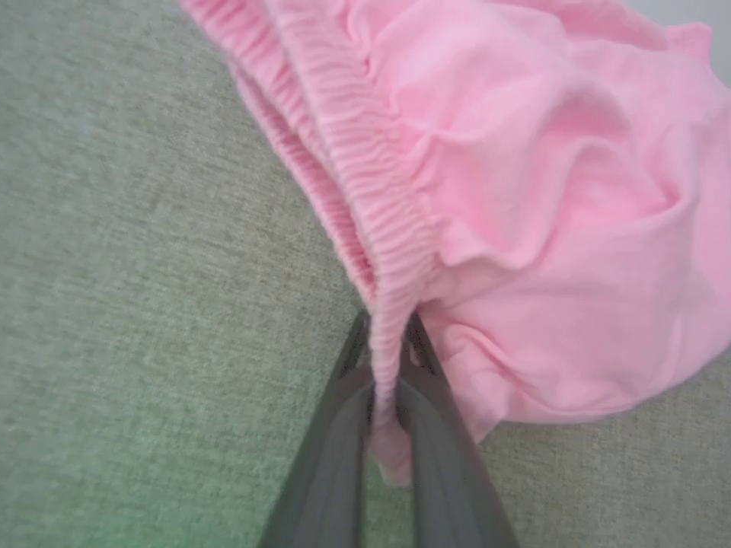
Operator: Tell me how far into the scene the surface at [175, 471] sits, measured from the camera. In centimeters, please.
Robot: 8cm
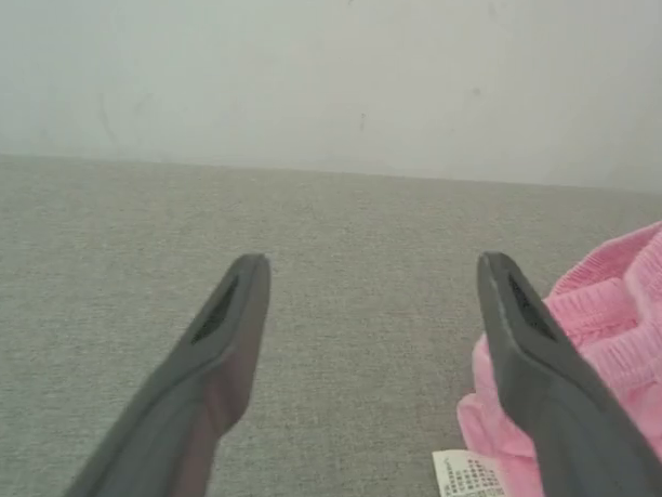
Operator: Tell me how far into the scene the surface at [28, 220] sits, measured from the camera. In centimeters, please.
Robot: 33cm
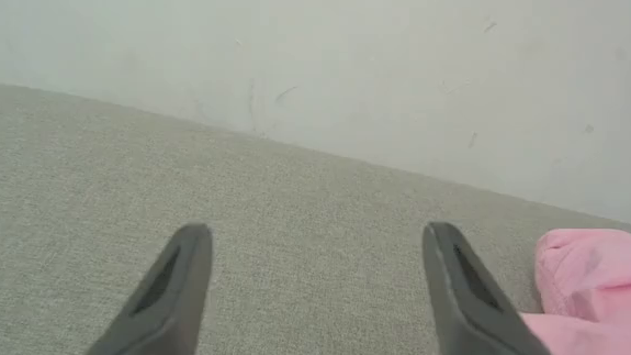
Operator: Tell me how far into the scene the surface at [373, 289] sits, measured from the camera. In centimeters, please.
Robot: 31cm
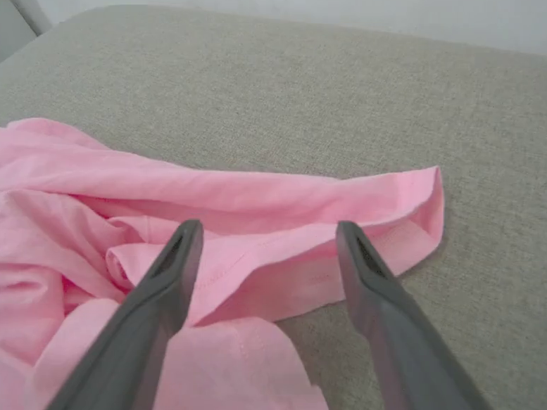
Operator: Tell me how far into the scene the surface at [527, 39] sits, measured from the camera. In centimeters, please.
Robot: 38cm
